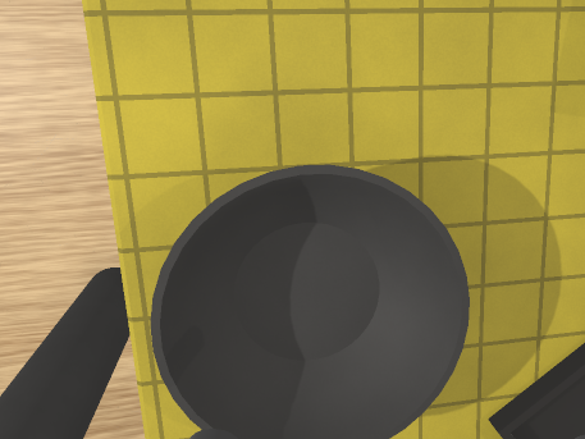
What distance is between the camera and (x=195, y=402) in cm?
20.2

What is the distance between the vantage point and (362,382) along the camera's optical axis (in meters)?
0.226

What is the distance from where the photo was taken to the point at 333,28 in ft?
0.684

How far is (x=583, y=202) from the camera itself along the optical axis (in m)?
0.232

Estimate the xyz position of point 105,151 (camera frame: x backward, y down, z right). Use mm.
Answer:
(-213, -24, -66)

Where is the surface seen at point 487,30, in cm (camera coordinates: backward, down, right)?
(-21.3, -7.2, 7.5)

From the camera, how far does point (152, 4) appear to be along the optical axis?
20.2cm

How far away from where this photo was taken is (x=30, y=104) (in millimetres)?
880

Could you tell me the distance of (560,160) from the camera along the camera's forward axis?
227 mm

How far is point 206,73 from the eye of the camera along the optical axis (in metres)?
0.209

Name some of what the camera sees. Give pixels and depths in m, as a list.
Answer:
- bowl [310,312]: 0.228 m
